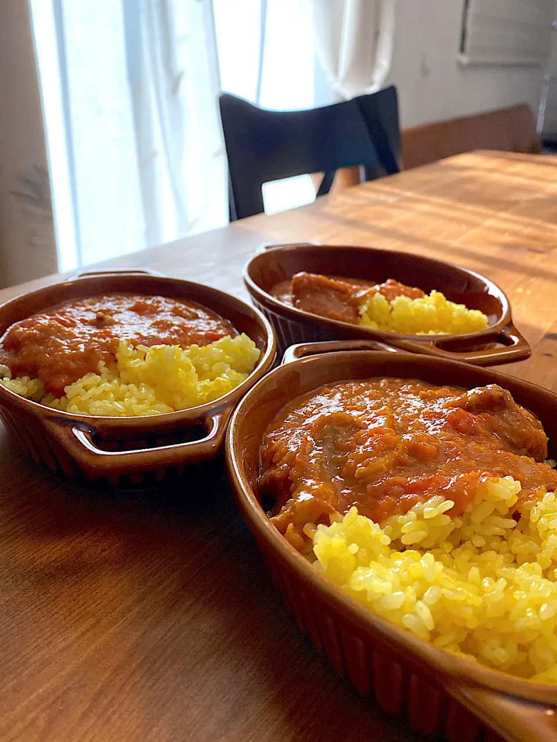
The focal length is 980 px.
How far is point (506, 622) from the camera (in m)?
0.388
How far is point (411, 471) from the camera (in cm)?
45.0
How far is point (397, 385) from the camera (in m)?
0.502
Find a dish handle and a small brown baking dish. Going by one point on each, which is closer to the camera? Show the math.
Dish handle: pixel (138, 457), depth: about 43.3 cm
Small brown baking dish: pixel (379, 271), depth: about 67.9 cm
Compare the depths: 43.3 < 67.9
Closer: dish handle
